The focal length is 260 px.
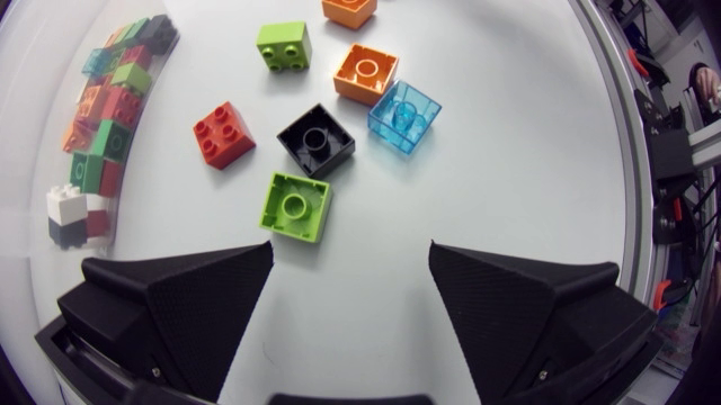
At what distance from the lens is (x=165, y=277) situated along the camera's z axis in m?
0.044

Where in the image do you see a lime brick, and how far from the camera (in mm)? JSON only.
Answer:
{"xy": [295, 205], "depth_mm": 138}

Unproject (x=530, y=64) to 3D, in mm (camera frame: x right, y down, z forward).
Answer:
(161, -106, 168)

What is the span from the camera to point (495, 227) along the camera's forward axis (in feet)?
0.476

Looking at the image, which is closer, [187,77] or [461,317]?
[461,317]

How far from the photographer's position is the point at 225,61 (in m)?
0.177

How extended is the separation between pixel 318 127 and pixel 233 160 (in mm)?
61

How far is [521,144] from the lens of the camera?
6.09 inches

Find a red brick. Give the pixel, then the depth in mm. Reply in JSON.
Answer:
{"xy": [223, 134], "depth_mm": 141}

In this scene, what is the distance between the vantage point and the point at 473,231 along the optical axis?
0.477ft

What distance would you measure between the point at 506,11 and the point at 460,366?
1.041 feet

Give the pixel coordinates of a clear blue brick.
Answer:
[404, 113]

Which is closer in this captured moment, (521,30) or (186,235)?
(186,235)

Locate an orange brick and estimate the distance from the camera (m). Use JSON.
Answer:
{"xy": [366, 72], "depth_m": 0.152}

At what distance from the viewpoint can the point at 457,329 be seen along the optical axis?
7.6 cm

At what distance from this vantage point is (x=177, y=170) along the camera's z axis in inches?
6.32

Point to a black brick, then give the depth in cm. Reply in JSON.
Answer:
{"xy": [317, 140], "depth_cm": 14.6}

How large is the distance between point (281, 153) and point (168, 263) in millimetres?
112

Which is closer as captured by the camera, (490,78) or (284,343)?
(284,343)

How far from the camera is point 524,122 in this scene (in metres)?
0.158

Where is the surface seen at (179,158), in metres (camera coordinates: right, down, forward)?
(-0.129, -0.019, 0.162)

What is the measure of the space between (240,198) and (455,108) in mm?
157
